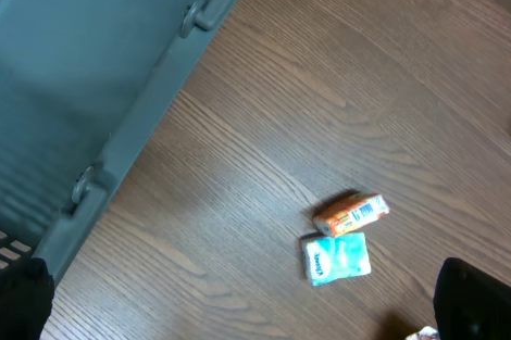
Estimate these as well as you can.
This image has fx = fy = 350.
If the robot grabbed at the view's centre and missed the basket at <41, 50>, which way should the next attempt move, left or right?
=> left
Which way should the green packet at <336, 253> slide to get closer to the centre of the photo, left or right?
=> left
